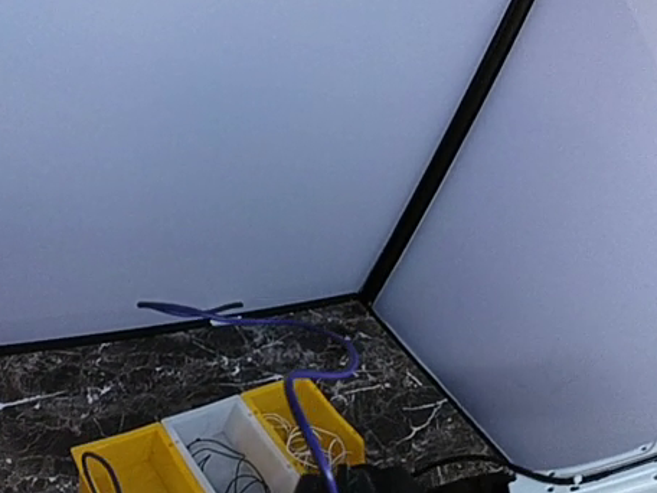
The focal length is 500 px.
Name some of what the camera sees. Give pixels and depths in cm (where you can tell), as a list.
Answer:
- black cable [235,485]
- thin dark cable [304,418]
- yellow bin [342,434]: 66.5 cm
- white bin [203,423]: 60.8 cm

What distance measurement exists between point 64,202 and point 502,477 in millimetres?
586

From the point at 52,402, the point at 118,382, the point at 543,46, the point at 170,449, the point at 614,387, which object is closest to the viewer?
the point at 170,449

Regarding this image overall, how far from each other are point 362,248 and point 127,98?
61.0cm

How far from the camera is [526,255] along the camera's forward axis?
863 millimetres

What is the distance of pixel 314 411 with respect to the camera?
697mm

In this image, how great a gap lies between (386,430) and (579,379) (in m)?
0.358

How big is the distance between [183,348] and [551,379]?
654mm

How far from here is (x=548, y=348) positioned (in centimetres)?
83.5

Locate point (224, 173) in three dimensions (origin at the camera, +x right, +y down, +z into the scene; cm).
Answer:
(-15.1, -10.5, 69.8)

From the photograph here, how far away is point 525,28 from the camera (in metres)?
0.818

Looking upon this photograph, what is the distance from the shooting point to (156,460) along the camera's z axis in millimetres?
561

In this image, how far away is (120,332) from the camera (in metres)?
0.751

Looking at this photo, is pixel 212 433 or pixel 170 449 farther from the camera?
pixel 212 433

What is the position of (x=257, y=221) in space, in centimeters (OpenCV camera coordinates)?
(-11.6, -4.1, 79.9)

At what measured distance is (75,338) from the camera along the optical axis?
27.63 inches

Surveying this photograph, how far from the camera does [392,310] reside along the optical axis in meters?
1.116
